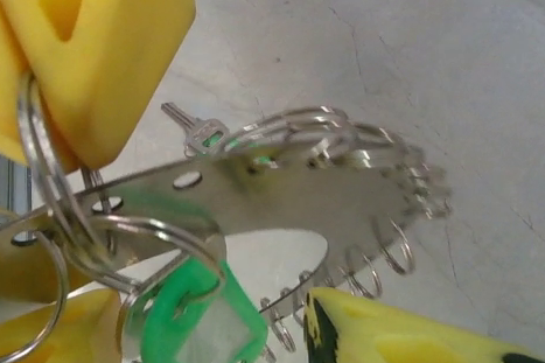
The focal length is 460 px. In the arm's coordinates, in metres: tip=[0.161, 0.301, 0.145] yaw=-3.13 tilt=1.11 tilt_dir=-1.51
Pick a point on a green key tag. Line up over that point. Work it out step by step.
Green key tag: at (200, 344)
Where the gripper would land: (213, 312)
Offset right in the picture ≈ -0.003 m
Offset up in the picture ≈ -0.005 m
Picture right, in the arm's axes = (cos(yaw), sin(yaw)) = (cos(-3.13), sin(-3.13)) = (-1.000, -0.012)
Picture up, in the arm's axes = (-sin(yaw), cos(yaw)) = (0.012, -1.000)
Move = offset right × picture right + offset up × picture up = -0.003 × (-1.000, -0.012) + (-0.005) × (0.012, -1.000) = (0.003, 0.005) m
Goal = tip + move = (0.161, 0.301) + (0.003, 0.005) = (0.164, 0.306) m
Distance to move = √(0.003² + 0.005²) = 0.006 m
Lined up before moving (within 0.02 m)? 0.006 < 0.02, so yes
